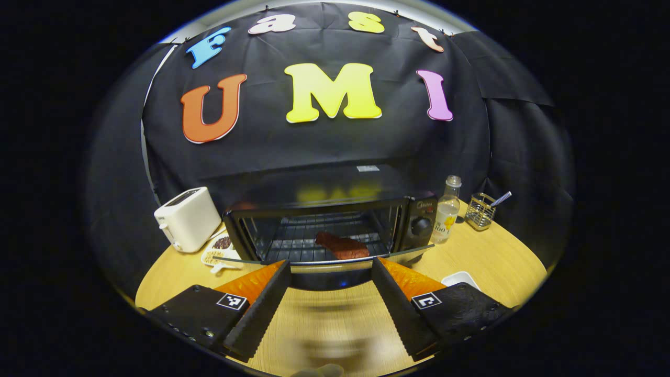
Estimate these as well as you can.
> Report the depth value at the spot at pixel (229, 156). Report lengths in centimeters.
The spot at pixel (229, 156) sits about 47.8 centimeters away.
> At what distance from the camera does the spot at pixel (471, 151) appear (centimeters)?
Estimated at 58.6 centimeters.
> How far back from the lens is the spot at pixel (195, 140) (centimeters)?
That's 42.5 centimeters.
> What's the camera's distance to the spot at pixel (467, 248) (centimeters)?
The camera is 29.3 centimeters from the spot at pixel (467, 248).
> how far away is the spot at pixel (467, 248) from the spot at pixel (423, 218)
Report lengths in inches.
About 9.6 inches, straight-line.
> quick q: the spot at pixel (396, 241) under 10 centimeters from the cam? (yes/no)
No
